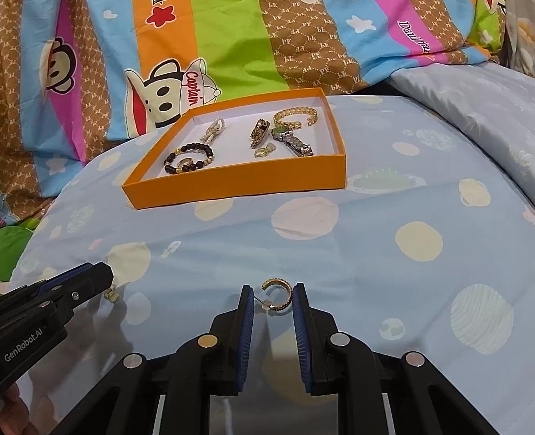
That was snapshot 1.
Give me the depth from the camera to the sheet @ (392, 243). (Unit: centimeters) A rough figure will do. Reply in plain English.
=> Around 15 cm.
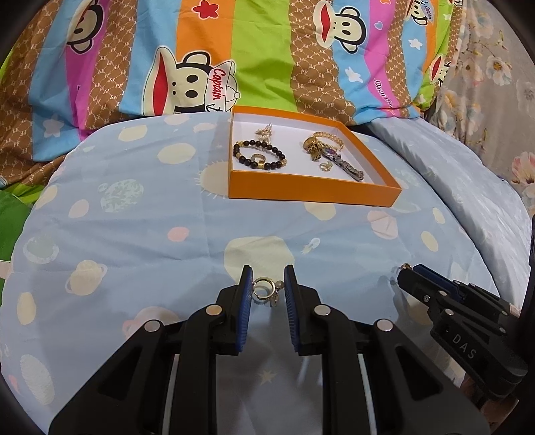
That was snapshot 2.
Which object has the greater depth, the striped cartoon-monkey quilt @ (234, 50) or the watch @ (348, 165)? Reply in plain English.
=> The striped cartoon-monkey quilt is more distant.
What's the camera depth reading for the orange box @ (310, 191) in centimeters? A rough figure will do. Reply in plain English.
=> Maybe 20 cm.
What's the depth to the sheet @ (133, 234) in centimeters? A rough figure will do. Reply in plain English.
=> Somewhere near 15 cm.
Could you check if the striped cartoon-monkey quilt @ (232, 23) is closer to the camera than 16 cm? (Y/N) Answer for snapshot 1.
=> N.
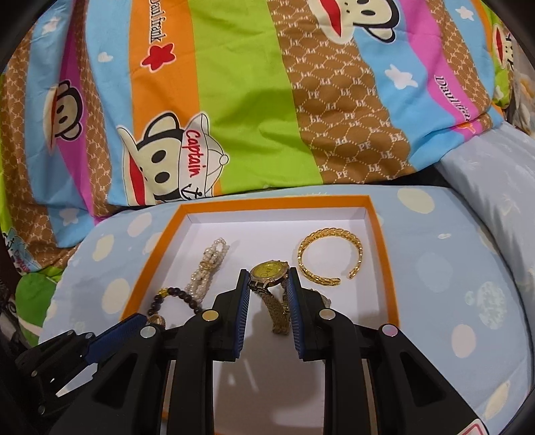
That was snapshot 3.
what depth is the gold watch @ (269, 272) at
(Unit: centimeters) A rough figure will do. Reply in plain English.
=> 12 cm.
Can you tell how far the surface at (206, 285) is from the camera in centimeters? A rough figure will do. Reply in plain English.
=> Close to 18 cm.
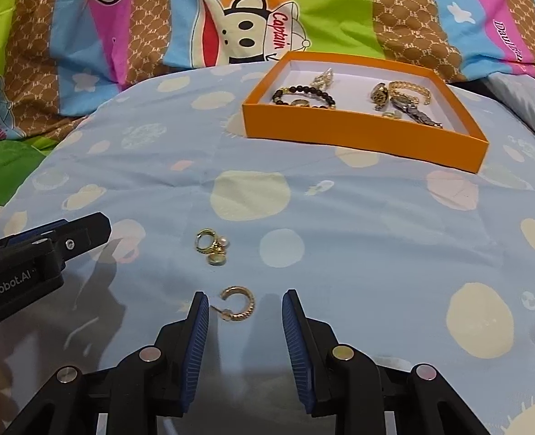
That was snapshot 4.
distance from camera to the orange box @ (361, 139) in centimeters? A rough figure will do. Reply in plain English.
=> 21 cm, roughly.
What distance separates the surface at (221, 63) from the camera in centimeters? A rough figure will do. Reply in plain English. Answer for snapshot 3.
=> Approximately 26 cm.
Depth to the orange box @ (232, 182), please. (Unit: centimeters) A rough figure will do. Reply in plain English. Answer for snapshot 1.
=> Somewhere near 20 cm.
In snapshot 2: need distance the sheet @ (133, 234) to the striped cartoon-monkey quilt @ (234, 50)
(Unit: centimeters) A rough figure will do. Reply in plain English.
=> 44 cm or so.
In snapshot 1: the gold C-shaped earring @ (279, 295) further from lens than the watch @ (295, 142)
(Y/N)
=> N.
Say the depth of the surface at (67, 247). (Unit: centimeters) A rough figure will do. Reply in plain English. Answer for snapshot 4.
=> It's 12 cm away.
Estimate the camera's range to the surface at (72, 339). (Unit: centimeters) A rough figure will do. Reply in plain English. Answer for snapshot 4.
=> It's 12 cm away.
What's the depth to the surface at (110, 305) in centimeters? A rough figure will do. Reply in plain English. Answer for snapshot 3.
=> Somewhere near 18 cm.
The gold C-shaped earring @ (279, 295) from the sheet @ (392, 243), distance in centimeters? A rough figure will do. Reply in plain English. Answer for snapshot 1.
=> The distance is about 8 cm.
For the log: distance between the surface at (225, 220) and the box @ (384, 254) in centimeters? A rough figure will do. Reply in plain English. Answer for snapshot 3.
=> approx 17 cm
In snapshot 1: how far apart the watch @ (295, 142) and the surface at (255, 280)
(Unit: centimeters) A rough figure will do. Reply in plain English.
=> Estimated: 16 cm.
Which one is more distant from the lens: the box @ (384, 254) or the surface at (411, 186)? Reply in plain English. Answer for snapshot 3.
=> The surface at (411, 186), I'd say.
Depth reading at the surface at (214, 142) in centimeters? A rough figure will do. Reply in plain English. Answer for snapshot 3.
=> Close to 31 cm.
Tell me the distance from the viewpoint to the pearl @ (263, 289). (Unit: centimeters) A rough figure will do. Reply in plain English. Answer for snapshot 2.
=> The pearl @ (263, 289) sits about 14 cm away.
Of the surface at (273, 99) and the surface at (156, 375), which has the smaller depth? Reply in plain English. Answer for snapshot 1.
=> That's the surface at (156, 375).
